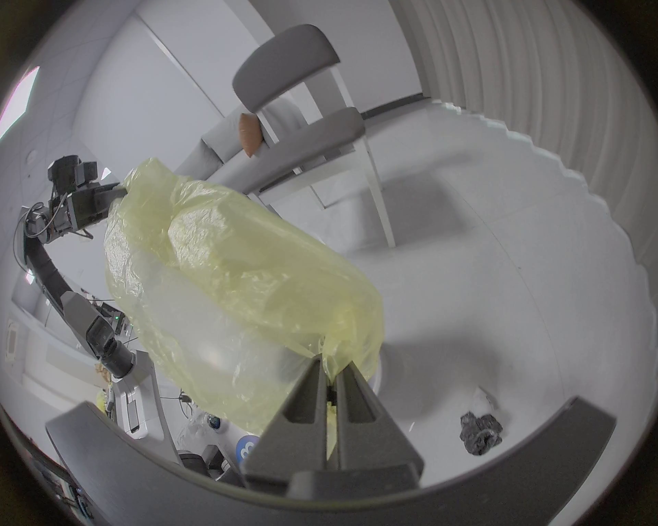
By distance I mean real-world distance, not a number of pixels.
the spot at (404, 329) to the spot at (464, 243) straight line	0.36 m
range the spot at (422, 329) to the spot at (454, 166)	0.81 m
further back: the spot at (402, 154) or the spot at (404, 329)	the spot at (402, 154)
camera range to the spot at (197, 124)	1.37 m
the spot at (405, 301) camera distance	0.52 m
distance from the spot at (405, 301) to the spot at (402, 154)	0.92 m
